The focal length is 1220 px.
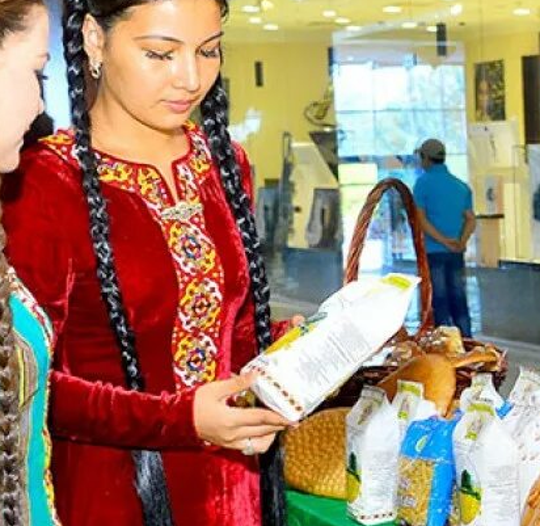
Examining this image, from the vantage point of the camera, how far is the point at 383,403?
1.69 metres

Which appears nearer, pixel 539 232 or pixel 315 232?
pixel 539 232

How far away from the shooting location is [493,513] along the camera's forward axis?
59.6 inches

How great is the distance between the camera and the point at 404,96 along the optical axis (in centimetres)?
971

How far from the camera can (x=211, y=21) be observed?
5.17 ft

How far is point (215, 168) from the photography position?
5.71ft

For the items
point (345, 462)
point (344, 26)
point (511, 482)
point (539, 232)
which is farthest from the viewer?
point (344, 26)

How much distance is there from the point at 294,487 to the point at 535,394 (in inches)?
16.8

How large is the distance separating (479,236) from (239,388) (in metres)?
7.55

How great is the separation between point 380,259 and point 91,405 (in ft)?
27.0

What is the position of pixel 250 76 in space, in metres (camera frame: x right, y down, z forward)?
(-0.18, -1.76, 11.55)

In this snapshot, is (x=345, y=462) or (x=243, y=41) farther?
(x=243, y=41)

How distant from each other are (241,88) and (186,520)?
10136 millimetres

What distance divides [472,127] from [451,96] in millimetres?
356

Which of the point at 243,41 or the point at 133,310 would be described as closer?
the point at 133,310

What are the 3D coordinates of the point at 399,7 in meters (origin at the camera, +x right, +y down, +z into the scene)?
(1.02, -2.02, 9.71)

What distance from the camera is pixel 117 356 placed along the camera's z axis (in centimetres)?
158

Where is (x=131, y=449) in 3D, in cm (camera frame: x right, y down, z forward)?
(-18, 24, 159)

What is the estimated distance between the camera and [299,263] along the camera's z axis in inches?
431

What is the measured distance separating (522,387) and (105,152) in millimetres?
646

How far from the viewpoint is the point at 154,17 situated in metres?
1.54

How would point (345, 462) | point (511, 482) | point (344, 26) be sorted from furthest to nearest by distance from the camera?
point (344, 26) > point (345, 462) > point (511, 482)

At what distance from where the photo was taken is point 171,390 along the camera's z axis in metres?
1.61
